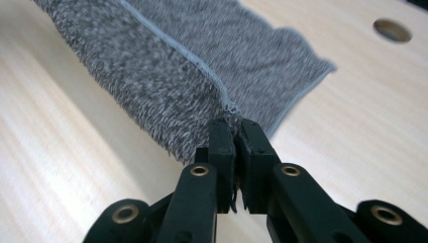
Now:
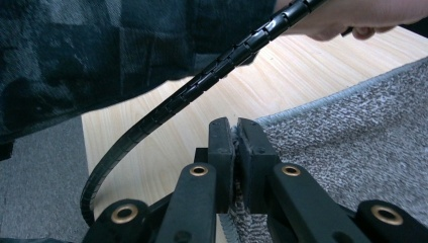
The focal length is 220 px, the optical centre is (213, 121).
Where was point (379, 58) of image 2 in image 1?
out of view
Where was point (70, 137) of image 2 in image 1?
out of view
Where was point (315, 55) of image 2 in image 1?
out of view
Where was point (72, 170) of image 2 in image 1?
out of view
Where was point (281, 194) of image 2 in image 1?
on the gripper
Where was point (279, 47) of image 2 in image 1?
out of view
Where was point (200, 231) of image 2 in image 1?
on the gripper
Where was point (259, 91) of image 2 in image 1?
out of view
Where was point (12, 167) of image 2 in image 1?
out of view
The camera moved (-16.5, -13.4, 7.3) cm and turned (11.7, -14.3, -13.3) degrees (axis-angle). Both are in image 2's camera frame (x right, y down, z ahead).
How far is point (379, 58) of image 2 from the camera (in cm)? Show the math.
In image 1: out of view, so can't triangulate
Estimated depth ≈ 36.2 cm
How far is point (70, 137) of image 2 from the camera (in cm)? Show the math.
In image 1: out of view, so can't triangulate
Estimated depth ≈ 115.4 cm
